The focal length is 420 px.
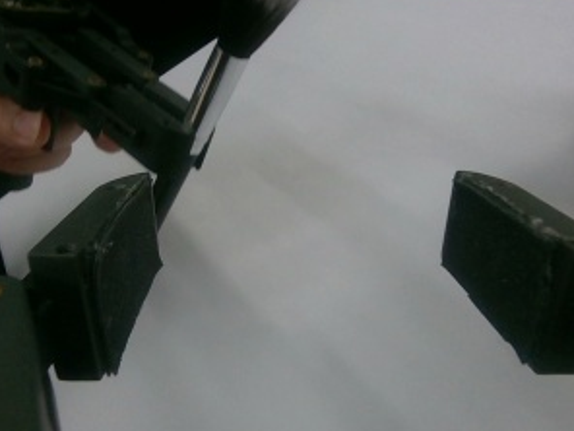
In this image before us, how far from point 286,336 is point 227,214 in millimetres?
112

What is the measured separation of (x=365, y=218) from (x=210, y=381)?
128mm

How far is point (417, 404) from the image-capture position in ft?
0.593

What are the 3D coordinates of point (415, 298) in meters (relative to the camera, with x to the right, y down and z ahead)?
(0.064, 0.041, 0.214)

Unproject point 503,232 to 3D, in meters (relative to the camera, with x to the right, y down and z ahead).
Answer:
(0.043, 0.003, 0.086)

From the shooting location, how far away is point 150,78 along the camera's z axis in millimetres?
200

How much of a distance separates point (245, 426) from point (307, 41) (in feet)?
1.242

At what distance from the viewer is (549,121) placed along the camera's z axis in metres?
0.261

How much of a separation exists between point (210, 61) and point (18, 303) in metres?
0.116

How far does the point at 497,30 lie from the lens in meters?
0.344

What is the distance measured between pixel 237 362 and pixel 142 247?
148 millimetres

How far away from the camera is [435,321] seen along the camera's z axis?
203 mm

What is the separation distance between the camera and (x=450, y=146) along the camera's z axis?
0.275 m

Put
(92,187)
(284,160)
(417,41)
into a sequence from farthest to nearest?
(92,187), (417,41), (284,160)

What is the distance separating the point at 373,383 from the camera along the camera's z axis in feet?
0.633

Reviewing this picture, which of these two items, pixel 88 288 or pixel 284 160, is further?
pixel 284 160

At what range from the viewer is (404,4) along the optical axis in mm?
427

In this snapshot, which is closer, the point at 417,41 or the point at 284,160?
the point at 284,160

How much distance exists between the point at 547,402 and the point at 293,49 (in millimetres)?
382

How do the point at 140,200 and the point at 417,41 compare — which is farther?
the point at 417,41

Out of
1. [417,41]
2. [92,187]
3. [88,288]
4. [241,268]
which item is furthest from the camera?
[92,187]

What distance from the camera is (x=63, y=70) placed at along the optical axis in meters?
0.165

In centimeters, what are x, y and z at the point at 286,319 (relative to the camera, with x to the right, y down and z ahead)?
(-0.1, 5.6, 23.0)
